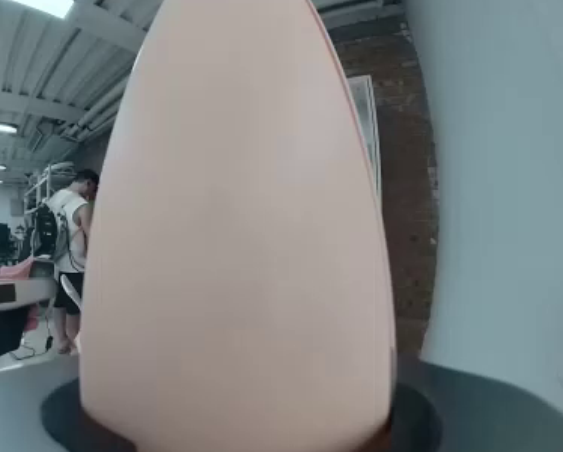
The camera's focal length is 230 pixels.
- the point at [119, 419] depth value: 4 cm.
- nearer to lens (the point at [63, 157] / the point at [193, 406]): The point at [193, 406].
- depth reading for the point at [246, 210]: 6 cm.
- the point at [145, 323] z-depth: 5 cm.
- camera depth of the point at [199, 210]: 6 cm.
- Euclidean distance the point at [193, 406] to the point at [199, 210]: 6 cm.
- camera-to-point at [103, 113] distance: 208 cm.
